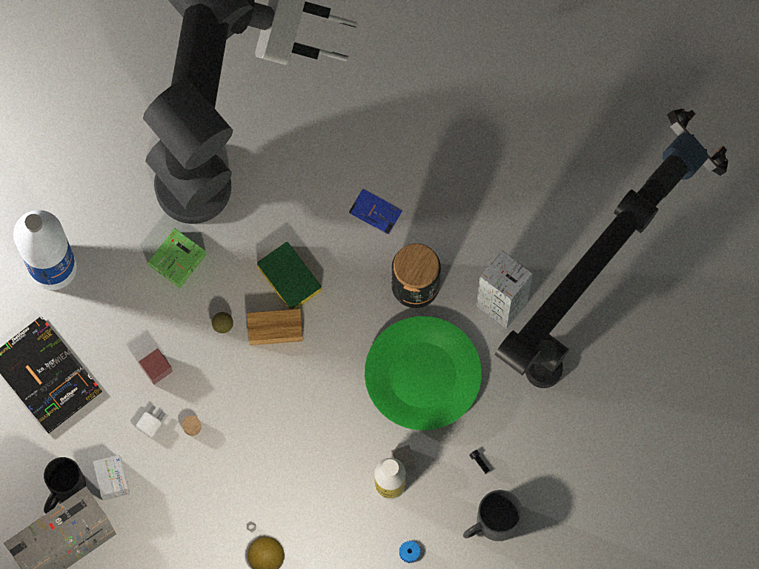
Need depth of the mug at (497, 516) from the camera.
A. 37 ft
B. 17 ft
B. 17 ft
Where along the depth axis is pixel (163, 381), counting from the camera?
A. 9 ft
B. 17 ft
B. 17 ft
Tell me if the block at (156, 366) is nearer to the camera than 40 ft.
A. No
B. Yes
B. Yes
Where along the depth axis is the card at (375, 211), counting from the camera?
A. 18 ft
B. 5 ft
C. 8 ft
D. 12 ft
A. 18 ft
